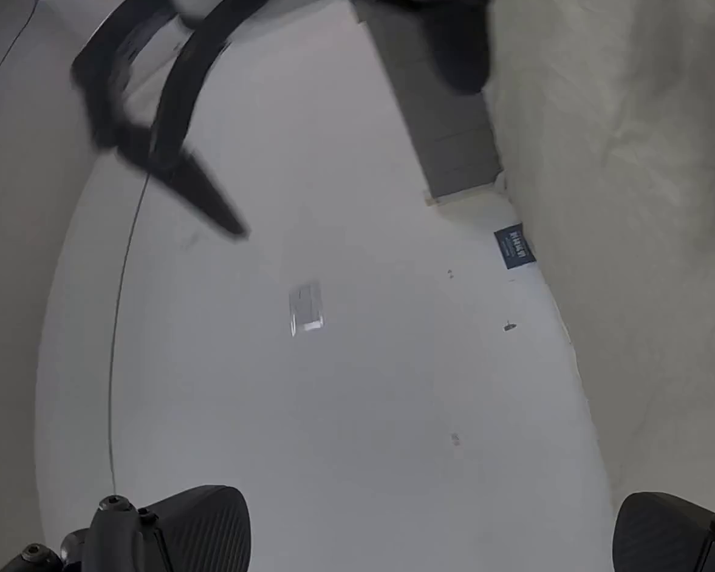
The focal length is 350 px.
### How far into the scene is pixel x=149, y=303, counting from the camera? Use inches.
83.2 in

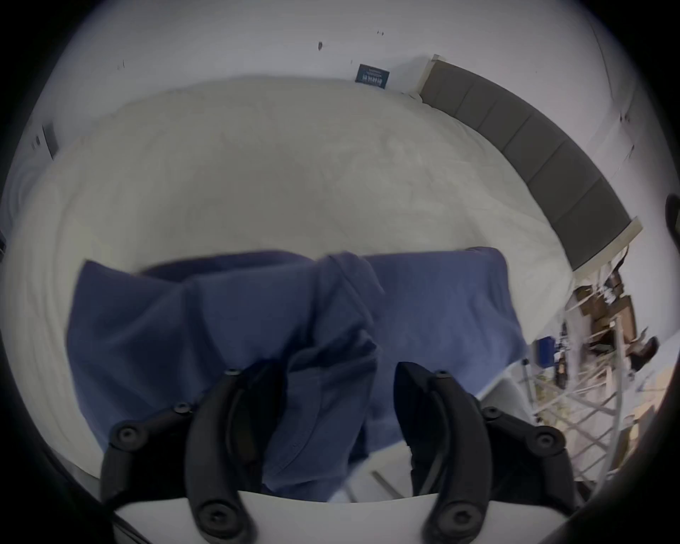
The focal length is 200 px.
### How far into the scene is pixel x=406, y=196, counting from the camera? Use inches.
9.3 in

